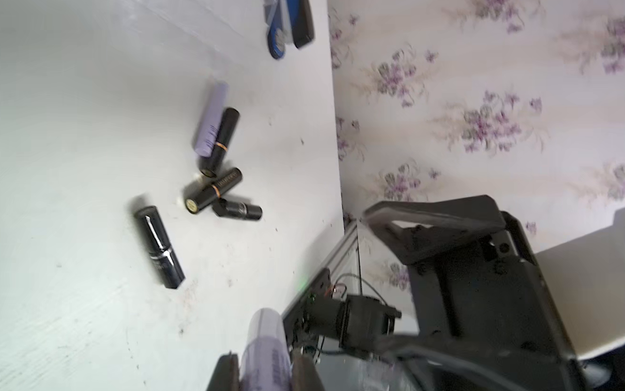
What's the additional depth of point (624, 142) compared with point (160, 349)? Roughly 348 millimeters farther from the camera.
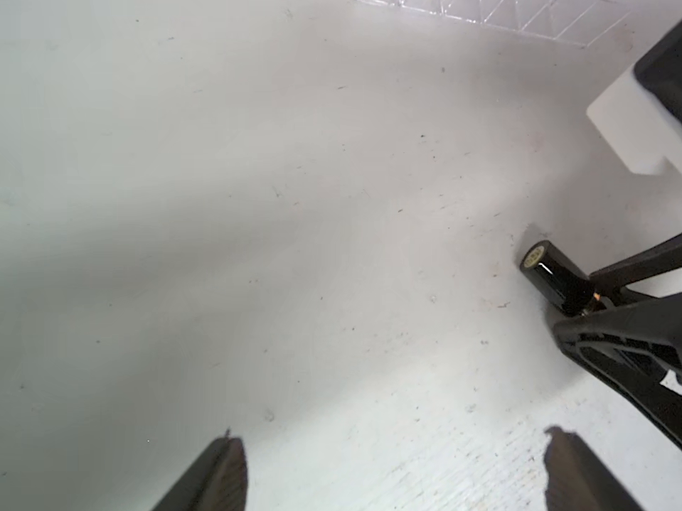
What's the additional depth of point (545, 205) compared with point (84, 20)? Roughly 38 millimeters farther from the camera.
